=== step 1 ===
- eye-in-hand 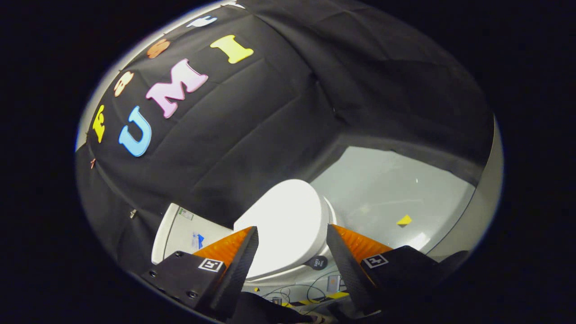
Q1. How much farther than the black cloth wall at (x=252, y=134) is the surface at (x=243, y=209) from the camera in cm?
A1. about 20.4 cm

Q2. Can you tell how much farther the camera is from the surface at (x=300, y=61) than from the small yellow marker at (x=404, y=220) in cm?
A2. about 20.8 cm

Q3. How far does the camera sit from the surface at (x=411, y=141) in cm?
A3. about 57.5 cm

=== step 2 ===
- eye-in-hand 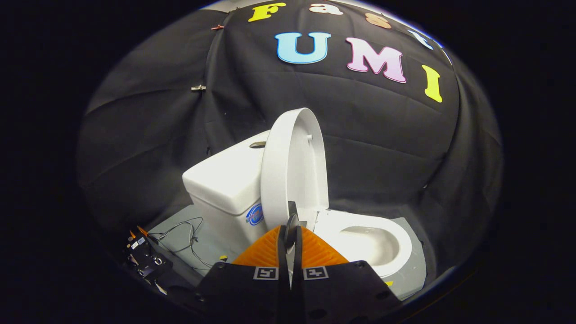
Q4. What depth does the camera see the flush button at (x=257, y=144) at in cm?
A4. about 27.5 cm

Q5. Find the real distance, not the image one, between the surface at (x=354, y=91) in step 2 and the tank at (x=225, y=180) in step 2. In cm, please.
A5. about 74.1 cm

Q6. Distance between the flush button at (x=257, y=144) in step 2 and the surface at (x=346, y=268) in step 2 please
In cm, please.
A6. about 26.3 cm

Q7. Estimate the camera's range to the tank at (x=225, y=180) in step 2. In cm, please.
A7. about 15.8 cm

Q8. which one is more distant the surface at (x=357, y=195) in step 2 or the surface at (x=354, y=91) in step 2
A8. the surface at (x=357, y=195) in step 2

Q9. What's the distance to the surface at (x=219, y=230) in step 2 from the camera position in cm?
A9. about 21.0 cm

